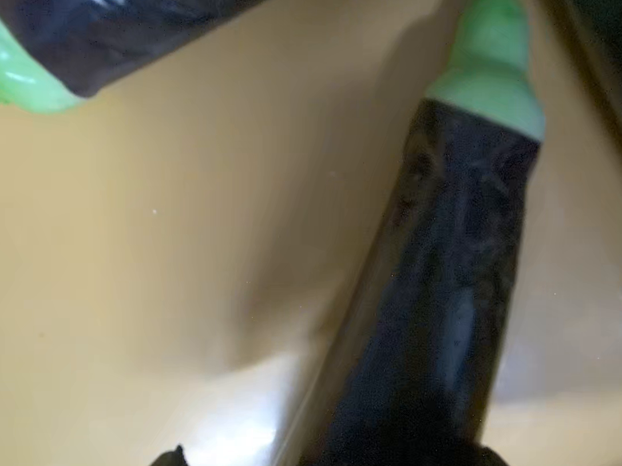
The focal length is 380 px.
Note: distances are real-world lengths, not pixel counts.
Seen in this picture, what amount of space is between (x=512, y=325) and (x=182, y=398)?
0.100 meters

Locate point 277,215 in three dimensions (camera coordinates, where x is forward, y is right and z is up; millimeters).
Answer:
(105, -9, 4)

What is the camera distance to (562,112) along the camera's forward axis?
0.090 metres

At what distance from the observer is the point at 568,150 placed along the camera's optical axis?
0.091 meters

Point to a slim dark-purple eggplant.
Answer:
(419,313)

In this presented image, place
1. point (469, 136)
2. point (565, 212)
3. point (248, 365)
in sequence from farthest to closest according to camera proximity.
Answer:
1. point (248, 365)
2. point (565, 212)
3. point (469, 136)

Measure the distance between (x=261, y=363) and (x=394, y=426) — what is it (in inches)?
2.19

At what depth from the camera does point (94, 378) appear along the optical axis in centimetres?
12.3

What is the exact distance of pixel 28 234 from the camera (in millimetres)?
116

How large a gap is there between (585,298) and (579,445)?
41mm

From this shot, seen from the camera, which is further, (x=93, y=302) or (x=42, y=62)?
(x=93, y=302)

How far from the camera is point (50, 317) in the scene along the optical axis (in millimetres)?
121

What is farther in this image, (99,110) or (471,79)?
(99,110)

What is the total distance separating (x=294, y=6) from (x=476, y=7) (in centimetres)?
4.1

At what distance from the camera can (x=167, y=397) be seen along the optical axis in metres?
0.121

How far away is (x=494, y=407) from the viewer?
0.106m

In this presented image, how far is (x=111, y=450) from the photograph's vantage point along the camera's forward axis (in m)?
0.128

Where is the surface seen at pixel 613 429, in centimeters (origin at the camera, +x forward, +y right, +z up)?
(10.2, 8.3, -5.0)
